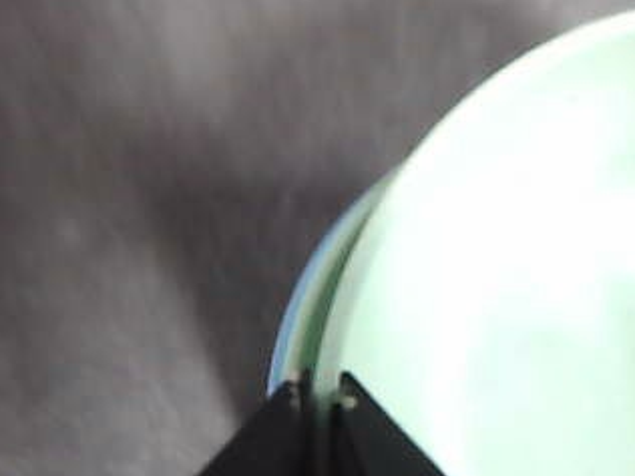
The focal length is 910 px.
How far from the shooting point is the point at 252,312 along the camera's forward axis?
0.271 m

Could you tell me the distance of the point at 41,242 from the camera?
0.859 feet

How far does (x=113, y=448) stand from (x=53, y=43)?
12.1 cm

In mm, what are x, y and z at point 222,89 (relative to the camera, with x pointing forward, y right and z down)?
(284, -30, -46)

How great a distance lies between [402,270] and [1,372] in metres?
0.142

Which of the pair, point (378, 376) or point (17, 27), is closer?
point (378, 376)

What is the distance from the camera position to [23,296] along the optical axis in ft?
0.846

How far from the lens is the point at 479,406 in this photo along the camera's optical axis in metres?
0.181

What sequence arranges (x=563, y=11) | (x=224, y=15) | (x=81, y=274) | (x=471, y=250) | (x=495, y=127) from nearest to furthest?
1. (x=495, y=127)
2. (x=471, y=250)
3. (x=81, y=274)
4. (x=224, y=15)
5. (x=563, y=11)

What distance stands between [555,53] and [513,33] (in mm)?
181

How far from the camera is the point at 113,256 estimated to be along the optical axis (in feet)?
0.871

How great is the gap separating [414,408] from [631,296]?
0.051 metres

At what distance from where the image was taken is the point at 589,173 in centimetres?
17.3

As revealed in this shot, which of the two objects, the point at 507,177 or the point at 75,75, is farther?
the point at 75,75

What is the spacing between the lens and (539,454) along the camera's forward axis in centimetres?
18.2

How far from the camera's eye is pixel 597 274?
0.603 ft

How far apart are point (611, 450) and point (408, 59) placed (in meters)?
0.158

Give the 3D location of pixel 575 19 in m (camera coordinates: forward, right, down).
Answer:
(0.318, 0.090, -0.077)

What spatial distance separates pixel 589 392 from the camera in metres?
0.184

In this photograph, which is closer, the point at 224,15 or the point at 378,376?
the point at 378,376

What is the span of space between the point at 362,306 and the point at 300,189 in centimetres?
13.8

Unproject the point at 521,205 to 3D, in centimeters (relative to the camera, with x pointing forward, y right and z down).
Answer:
(17.4, 3.9, -0.6)

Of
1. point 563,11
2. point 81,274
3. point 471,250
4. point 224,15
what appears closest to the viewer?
point 471,250
